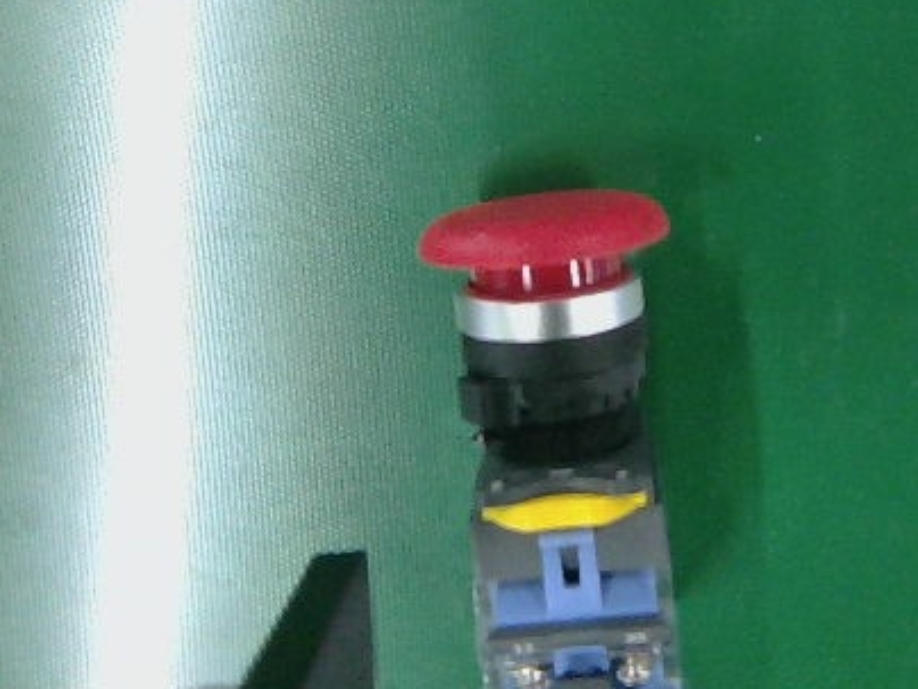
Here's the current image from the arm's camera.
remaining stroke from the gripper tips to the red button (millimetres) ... 9
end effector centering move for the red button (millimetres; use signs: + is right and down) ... (-21, -48)
